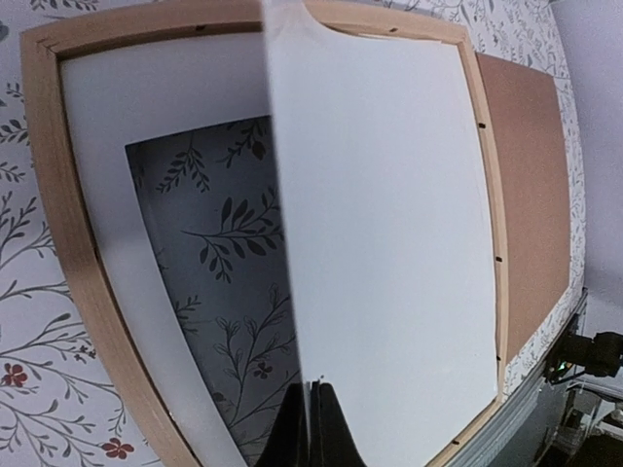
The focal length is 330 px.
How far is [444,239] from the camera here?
244mm

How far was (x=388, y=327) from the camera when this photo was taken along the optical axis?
219 millimetres

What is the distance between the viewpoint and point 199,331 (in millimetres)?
175

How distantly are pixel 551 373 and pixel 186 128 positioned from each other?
0.749 meters

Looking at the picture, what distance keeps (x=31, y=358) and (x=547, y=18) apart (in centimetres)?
87.6

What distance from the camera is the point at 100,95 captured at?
0.125 m

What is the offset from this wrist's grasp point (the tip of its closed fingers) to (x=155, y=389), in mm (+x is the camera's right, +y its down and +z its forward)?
(-79, 30, 50)

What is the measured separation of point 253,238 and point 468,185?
187mm

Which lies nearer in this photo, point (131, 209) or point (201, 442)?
point (131, 209)

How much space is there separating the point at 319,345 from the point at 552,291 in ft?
1.609

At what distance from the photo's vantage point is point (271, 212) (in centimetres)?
19.3

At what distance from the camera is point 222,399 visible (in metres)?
0.183

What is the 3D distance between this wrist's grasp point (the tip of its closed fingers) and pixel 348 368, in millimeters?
120

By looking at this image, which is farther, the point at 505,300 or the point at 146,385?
the point at 505,300

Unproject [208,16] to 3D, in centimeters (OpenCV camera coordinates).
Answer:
(-5.1, -10.9, 14.0)

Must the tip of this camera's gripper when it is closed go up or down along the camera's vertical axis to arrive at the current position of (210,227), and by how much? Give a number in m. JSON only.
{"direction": "up", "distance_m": 0.053}

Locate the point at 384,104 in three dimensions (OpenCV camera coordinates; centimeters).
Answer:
(5.0, -8.3, 20.7)

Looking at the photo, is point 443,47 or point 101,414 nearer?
point 101,414

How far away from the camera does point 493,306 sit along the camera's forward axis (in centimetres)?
29.9

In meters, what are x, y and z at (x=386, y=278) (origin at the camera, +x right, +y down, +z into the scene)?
(0.052, 0.033, 0.215)

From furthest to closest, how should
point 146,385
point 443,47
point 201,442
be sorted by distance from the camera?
point 443,47
point 201,442
point 146,385

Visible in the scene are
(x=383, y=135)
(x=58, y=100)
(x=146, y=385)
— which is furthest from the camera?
(x=383, y=135)

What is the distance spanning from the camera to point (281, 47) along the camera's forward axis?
6.52 inches

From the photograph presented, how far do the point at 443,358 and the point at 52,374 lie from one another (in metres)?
0.291

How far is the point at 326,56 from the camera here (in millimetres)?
183

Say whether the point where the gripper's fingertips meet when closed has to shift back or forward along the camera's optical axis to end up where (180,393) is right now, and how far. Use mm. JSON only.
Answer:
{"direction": "forward", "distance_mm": 60}

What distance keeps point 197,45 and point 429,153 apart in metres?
0.174
